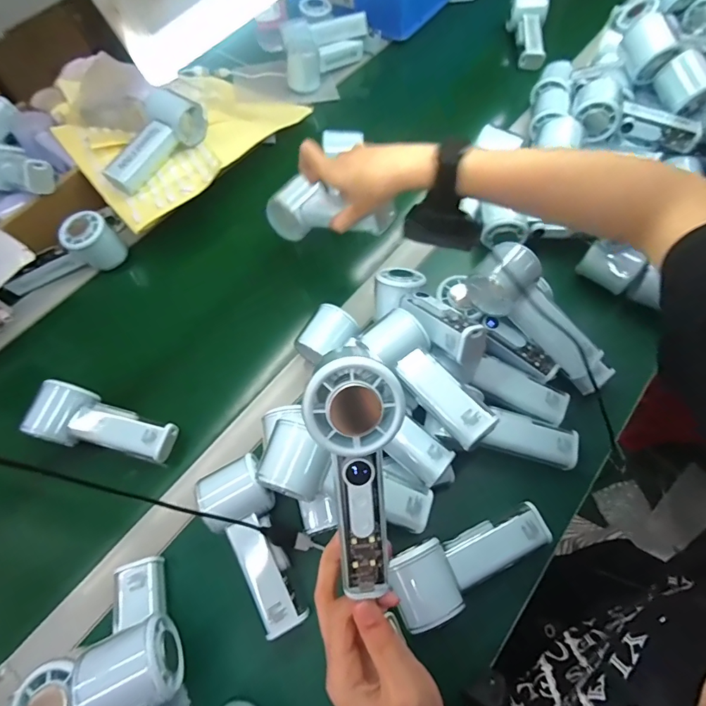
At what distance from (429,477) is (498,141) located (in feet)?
1.589

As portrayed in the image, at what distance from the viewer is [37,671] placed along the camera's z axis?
0.333 m

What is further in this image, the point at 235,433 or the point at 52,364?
the point at 52,364

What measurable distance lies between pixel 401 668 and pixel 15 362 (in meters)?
0.607

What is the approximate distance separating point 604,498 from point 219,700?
43.10 inches

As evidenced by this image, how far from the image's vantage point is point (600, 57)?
25.80 inches

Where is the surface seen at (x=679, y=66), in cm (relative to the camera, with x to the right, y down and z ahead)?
(42.2, -36.9, 52.4)

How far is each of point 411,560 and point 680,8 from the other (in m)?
0.962

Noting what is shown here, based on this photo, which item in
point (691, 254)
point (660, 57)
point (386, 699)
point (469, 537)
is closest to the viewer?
point (386, 699)

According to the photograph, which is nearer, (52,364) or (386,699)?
(386,699)

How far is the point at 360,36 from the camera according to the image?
73.1cm

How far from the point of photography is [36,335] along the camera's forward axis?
583 millimetres

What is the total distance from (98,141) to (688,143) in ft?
2.599

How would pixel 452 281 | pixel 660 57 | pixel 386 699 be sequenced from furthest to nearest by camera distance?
pixel 660 57 → pixel 452 281 → pixel 386 699

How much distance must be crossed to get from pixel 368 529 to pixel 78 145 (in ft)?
2.067

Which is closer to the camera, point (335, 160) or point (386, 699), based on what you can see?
point (386, 699)

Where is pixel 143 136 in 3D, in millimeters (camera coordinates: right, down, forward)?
(-275, -285, 546)

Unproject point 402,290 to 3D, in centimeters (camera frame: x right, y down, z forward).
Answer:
(5.5, -6.9, 45.5)

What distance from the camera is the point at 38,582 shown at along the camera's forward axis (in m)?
0.858

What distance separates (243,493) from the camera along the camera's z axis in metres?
0.394

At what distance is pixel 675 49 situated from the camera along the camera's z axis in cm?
52.0

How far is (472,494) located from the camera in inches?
18.03

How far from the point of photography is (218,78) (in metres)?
0.764
